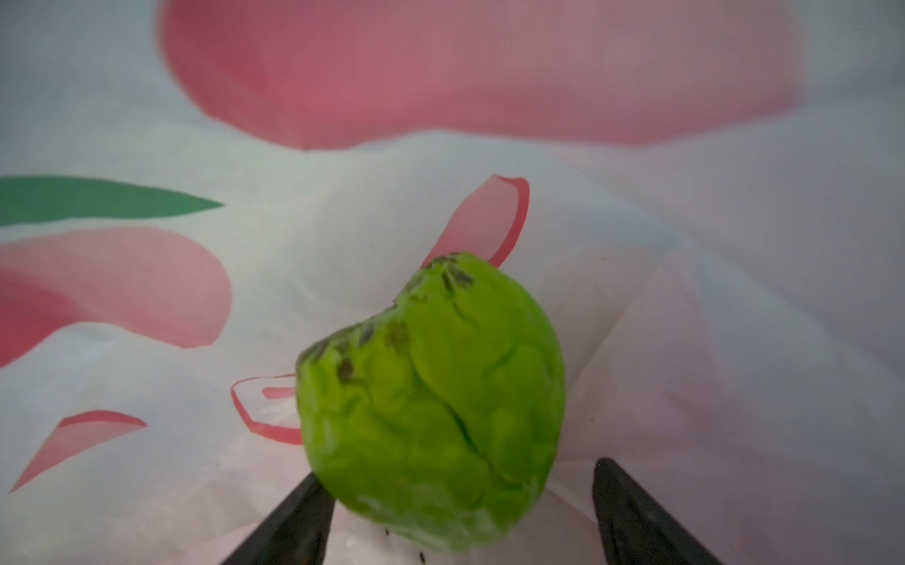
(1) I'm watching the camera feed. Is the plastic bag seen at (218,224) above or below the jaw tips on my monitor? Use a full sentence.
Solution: The plastic bag seen at (218,224) appears above the jaw tips in the photo.
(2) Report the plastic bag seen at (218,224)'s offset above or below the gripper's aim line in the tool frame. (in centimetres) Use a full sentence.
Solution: The gripper's vertical error to the plastic bag seen at (218,224), expressed in its own frame, is 2.9 cm up.
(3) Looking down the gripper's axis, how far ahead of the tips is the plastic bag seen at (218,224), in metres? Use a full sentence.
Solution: The remaining forward travel before the fingers are even with the plastic bag seen at (218,224) is 0.145 m.
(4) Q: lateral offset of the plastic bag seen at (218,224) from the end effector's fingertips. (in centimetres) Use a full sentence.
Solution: Measured left/right from the fingertips, the plastic bag seen at (218,224) sits 16.0 cm left.
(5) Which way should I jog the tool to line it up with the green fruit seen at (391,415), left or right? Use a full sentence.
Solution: The side of the gripper that the green fruit seen at (391,415) is on is the left.
